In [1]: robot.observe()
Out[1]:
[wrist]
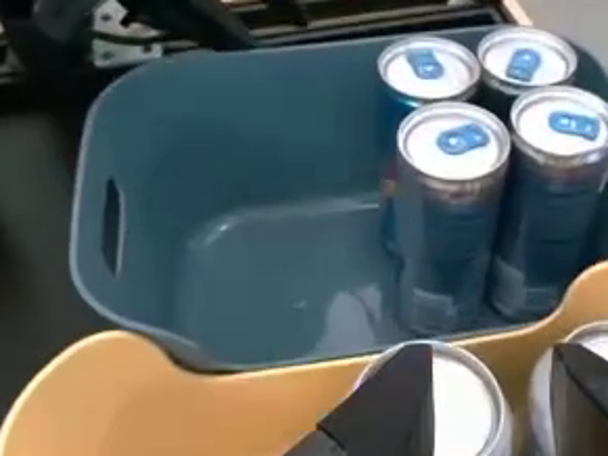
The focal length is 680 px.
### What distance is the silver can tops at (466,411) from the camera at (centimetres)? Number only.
23

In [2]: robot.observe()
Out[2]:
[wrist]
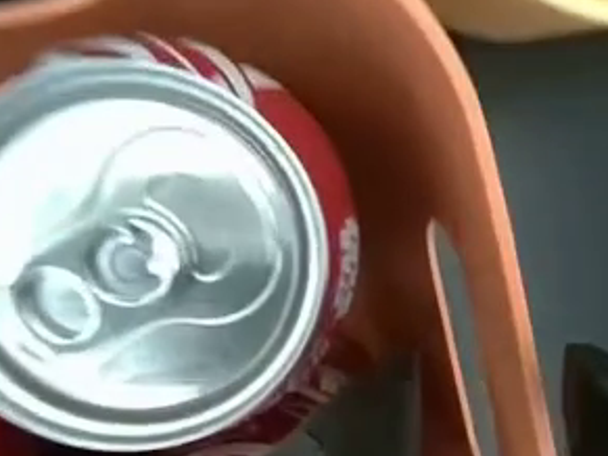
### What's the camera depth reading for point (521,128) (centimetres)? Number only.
22

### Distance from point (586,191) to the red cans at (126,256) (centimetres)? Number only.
17

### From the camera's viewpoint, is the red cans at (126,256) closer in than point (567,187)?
yes

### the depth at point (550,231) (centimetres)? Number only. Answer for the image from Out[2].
22

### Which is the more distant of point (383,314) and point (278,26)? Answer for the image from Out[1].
point (278,26)

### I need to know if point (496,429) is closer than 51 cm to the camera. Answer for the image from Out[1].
yes

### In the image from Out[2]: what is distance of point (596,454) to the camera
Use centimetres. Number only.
9

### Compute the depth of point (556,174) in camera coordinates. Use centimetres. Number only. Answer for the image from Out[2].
22

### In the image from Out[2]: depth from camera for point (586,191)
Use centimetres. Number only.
22

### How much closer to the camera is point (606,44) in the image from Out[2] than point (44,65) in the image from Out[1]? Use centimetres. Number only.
36

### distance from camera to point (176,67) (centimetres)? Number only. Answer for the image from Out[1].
40

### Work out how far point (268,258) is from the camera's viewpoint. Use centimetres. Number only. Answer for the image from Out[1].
45

